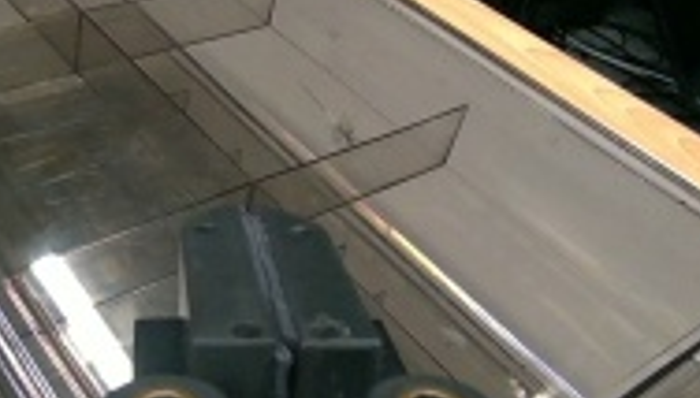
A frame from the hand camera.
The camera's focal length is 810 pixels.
Query: what depth is the point at (616,321) at
Answer in cm. Reply in plain English.
Result: Its depth is about 18.7cm.
Query: Which one is deeper in the image, the point at (68,13) or the point at (277,381)? Reply in plain English.
Result: The farther one is the point at (68,13).
Query: Is the distance from the camera to the point at (616,347) smaller than the distance from the camera to the point at (281,362)?
Result: no
Query: The point at (605,329) — depth (cm)? Reply in plain English.
Result: Looks like 18.8cm.
Query: If I'm looking through this camera, how far away is the point at (433,176) (cm)? Reply in plain English.
Result: It's about 21.1cm away.
